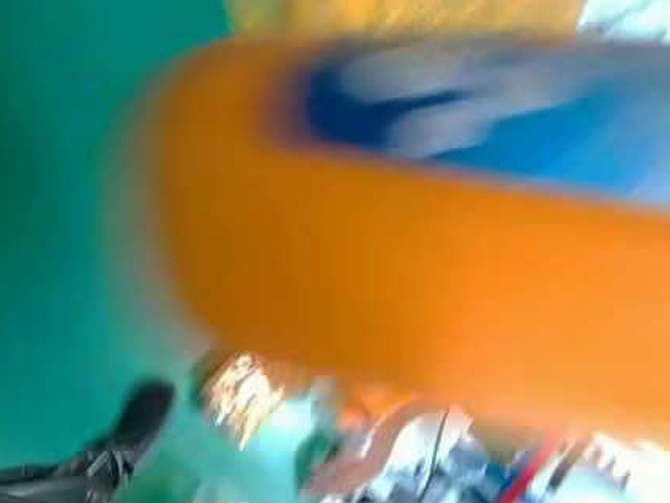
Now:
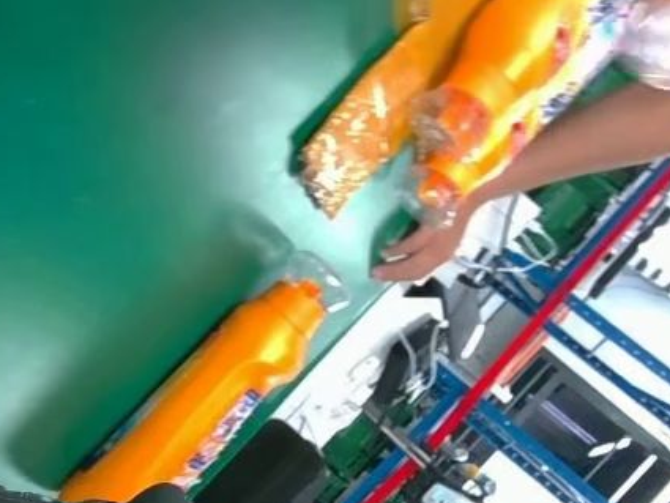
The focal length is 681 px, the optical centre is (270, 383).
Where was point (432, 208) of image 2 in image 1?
[351, 433]
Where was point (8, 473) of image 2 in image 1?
out of view
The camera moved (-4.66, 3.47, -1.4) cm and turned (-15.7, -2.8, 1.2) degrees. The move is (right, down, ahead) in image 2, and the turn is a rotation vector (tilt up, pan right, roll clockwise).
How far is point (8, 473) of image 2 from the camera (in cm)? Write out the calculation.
In image 1: out of view, so can't triangulate
Depth: about 49.7 cm
